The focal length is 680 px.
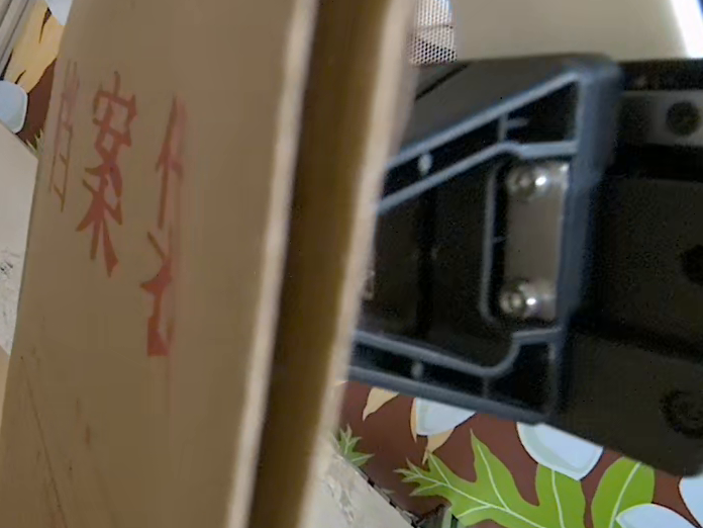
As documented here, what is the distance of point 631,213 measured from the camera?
5.67 inches

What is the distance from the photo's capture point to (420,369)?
13.5 cm

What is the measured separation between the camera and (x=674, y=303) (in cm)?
14.2

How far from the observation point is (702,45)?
0.152 m

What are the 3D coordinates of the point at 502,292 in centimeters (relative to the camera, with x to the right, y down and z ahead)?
(2.7, 0.5, 14.4)

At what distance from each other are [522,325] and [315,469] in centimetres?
9.0

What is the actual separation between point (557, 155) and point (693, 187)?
2.2 centimetres

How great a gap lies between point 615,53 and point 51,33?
76.2 centimetres

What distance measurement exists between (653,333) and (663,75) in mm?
46

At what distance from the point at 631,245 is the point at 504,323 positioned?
2.6 centimetres

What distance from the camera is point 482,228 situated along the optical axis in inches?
5.50

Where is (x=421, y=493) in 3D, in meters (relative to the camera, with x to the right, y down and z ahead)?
(0.069, 0.240, 0.810)

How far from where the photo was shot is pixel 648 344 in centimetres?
14.2

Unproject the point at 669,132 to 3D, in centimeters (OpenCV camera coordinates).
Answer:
(5.5, -2.2, 14.4)

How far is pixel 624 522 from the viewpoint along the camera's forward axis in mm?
763

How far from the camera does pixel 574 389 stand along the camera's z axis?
14.9 cm

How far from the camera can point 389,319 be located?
156mm
